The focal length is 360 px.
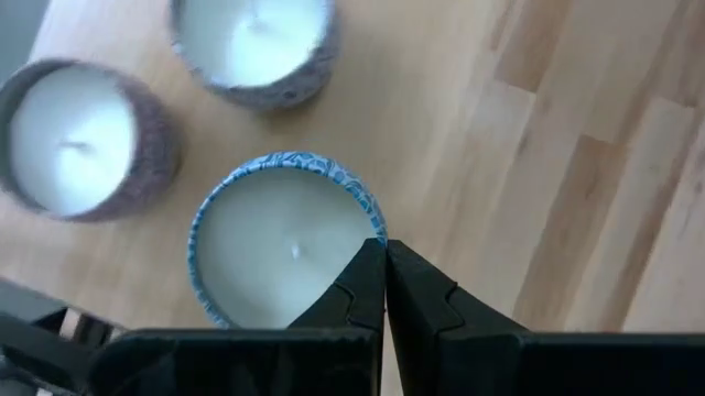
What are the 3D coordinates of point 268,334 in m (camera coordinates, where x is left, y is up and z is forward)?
(0.009, -0.013, 0.036)

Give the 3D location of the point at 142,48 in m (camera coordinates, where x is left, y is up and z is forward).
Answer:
(0.099, 0.071, 0.165)

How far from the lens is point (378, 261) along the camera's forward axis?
0.089 metres

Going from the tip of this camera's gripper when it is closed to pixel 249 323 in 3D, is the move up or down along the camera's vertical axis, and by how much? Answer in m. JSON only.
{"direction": "down", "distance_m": 0.022}

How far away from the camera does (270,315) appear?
120 millimetres

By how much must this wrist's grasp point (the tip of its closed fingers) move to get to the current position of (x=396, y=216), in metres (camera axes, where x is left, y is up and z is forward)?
(-0.008, 0.013, 0.047)

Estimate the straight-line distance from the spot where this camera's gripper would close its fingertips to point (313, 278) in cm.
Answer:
2.8

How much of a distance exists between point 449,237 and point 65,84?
263 millimetres

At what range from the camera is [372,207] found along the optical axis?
0.110 meters

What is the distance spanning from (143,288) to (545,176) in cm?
29.4

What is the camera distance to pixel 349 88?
158mm

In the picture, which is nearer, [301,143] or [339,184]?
[339,184]

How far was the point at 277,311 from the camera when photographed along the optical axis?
121mm

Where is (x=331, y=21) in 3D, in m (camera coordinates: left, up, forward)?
(0.009, 0.065, 0.129)

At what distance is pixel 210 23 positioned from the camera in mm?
135

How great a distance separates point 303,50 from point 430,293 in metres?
0.098

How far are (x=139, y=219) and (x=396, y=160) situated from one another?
0.397 feet

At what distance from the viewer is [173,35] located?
128 mm

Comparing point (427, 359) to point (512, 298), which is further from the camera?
point (512, 298)

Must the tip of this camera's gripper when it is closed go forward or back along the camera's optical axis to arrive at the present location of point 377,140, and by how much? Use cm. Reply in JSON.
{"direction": "forward", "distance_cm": 4.8}

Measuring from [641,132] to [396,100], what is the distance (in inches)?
10.03

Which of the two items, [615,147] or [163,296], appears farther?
[615,147]

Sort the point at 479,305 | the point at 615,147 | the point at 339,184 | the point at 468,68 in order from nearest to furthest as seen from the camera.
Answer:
the point at 479,305, the point at 339,184, the point at 468,68, the point at 615,147

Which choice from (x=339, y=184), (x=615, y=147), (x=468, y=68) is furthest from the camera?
(x=615, y=147)

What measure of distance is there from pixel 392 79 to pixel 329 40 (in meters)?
0.036

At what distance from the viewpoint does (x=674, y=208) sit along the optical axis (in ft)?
0.944

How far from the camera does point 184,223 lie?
0.163 m
